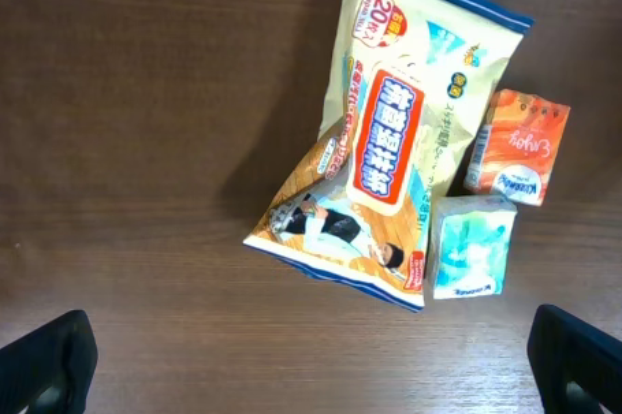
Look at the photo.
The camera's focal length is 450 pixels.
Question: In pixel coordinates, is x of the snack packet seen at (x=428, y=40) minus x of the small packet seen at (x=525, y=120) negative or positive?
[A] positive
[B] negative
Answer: B

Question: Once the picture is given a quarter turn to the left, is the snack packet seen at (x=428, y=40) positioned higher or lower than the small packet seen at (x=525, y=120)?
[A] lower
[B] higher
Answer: A

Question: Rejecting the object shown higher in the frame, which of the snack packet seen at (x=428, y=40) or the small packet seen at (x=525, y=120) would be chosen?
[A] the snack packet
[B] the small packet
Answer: B

